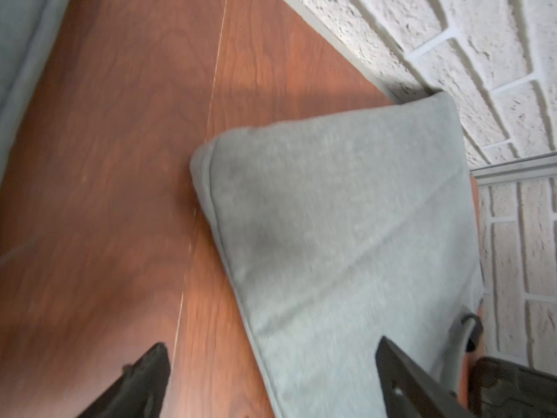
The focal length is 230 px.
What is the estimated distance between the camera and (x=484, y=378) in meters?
0.368

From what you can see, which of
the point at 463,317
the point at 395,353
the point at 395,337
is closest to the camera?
the point at 395,353

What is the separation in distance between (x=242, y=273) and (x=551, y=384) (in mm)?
484

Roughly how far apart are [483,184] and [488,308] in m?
0.262

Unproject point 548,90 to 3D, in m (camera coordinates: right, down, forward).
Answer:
(0.354, -0.145, 0.312)

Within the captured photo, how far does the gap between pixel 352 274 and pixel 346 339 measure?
4.0 centimetres

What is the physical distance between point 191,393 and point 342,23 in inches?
12.52

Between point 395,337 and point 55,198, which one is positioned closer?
point 55,198

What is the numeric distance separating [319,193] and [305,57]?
0.125 meters

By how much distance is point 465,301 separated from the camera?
0.967 ft

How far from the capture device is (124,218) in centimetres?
11.4

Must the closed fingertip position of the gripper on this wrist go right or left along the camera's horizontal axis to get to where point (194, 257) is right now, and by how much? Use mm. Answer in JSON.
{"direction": "left", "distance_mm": 47}

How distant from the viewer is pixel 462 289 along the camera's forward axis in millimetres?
288

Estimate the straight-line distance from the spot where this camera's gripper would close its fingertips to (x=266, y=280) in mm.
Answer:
36

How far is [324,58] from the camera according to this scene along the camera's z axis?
21.9 centimetres

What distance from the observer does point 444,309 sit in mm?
249

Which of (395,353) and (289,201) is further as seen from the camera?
(289,201)

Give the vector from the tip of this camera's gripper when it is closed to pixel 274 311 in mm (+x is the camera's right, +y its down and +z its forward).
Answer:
(-1, 2, 34)

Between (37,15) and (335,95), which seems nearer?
(37,15)

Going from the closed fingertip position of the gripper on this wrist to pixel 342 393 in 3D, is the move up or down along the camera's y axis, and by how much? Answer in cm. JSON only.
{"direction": "down", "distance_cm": 6.1}

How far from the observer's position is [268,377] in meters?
0.126

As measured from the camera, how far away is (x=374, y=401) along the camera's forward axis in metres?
0.167

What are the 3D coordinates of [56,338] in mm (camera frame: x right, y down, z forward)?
(-93, 51, 96)

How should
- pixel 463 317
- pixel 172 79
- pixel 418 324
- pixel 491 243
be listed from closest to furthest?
pixel 172 79
pixel 418 324
pixel 463 317
pixel 491 243

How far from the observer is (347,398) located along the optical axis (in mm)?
153

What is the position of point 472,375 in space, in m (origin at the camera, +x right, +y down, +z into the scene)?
(0.317, 0.255, 0.381)

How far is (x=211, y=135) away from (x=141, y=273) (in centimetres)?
8.3
